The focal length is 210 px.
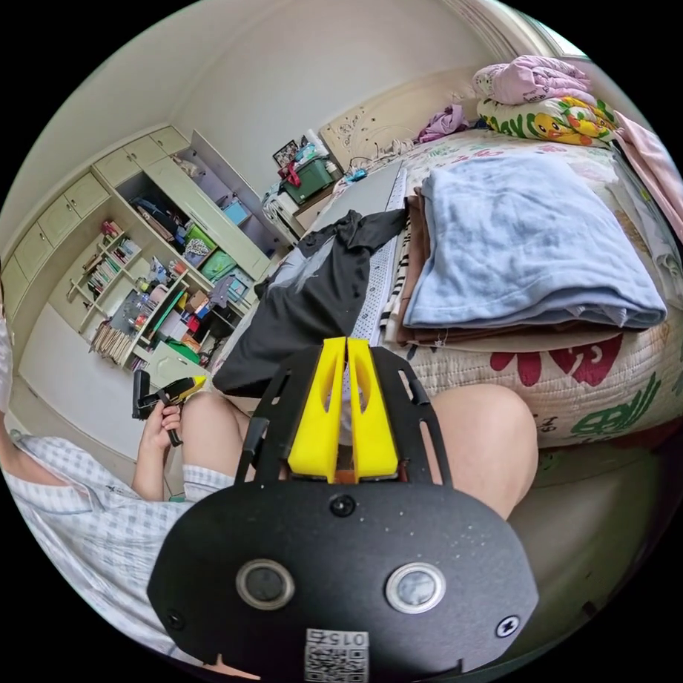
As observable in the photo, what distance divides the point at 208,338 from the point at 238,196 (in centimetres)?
227.6

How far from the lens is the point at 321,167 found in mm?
1947

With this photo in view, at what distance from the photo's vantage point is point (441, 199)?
0.309m

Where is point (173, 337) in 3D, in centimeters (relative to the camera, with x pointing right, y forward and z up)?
(-211.3, 216.2, 5.6)

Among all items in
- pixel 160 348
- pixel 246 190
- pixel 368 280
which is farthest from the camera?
pixel 246 190

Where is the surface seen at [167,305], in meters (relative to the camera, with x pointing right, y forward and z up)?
(-2.075, 1.994, 0.443)

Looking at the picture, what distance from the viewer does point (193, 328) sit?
2407 millimetres

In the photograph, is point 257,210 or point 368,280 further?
point 257,210

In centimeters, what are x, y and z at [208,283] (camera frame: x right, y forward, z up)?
(-168.4, 231.1, 73.8)

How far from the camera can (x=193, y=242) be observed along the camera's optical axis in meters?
2.178

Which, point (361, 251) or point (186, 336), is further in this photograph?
point (186, 336)

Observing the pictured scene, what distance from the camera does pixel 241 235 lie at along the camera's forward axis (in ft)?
8.878

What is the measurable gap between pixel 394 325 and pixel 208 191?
12.631ft

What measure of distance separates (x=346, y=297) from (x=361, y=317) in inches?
2.69

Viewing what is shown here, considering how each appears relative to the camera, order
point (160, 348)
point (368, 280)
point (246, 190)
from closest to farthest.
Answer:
1. point (368, 280)
2. point (160, 348)
3. point (246, 190)

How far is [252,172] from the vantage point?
2.307m

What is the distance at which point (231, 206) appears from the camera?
2.625 meters

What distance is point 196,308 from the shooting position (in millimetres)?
2275

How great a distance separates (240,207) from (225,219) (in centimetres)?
44.2

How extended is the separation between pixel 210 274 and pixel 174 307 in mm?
653

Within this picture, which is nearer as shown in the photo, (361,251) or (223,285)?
(361,251)

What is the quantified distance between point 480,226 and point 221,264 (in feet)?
9.987

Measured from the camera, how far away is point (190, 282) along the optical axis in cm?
222.2
